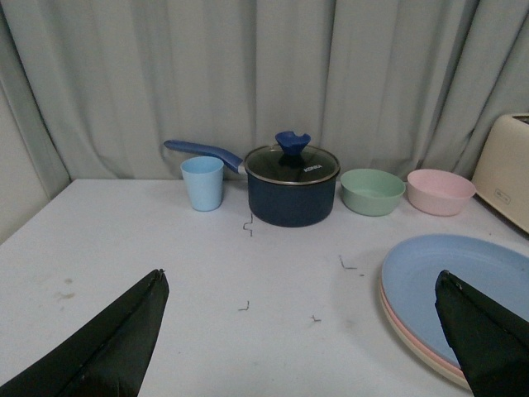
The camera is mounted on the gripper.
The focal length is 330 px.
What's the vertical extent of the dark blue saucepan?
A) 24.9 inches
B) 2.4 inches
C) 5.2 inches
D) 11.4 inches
C
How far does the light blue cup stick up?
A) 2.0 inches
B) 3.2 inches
B
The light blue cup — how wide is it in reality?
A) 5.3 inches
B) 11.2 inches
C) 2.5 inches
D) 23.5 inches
C
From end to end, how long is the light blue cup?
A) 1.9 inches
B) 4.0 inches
B
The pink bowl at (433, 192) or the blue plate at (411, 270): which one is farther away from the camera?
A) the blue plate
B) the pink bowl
B
